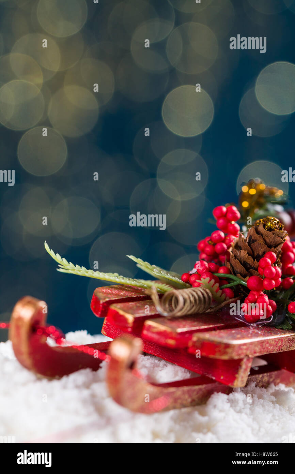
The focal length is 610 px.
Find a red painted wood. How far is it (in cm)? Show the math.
Position in the image: (190, 360)
Edges: (102, 329), (246, 378)
Span in the image = sqrt((246 - 102)^2 + (378 - 329)^2) = 152 px
Physical span ≈ 7.4 cm
Depth = focal length * physical span / span in the image = 610 * 7.4 / 152 = 29.7 cm
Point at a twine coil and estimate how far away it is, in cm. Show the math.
Position in the image: (185, 301)
Edges: (153, 301), (237, 297)
Span in the image = sqrt((237 - 153)^2 + (301 - 297)^2) = 84 px
Physical span ≈ 4.0 cm
Depth = focal length * physical span / span in the image = 610 * 4.0 / 84 = 29.0 cm
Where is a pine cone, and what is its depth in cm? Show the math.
Position in the image: (256, 247)
Edges: (231, 272), (280, 222)
Span in the image = sqrt((280 - 231)^2 + (272 - 222)^2) = 70 px
Physical span ≈ 3.7 cm
Depth = focal length * physical span / span in the image = 610 * 3.7 / 70 = 32.2 cm
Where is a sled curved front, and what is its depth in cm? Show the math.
Position in the image: (39, 346)
Edges: (12, 317), (96, 369)
Span in the image = sqrt((96 - 12)^2 + (369 - 317)^2) = 99 px
Physical span ≈ 4.5 cm
Depth = focal length * physical span / span in the image = 610 * 4.5 / 99 = 27.7 cm
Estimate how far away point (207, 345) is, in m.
0.267
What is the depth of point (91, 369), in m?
0.298
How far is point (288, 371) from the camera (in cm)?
31.8
